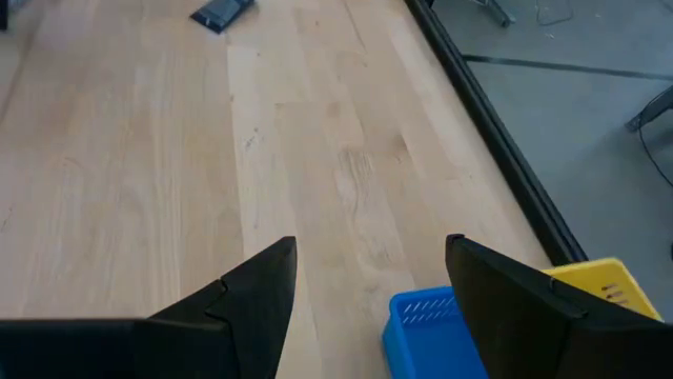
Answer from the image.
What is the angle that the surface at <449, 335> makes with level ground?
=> 1°
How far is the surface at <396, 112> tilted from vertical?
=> 90°
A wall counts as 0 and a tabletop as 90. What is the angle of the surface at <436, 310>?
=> 10°
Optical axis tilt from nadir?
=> 36°
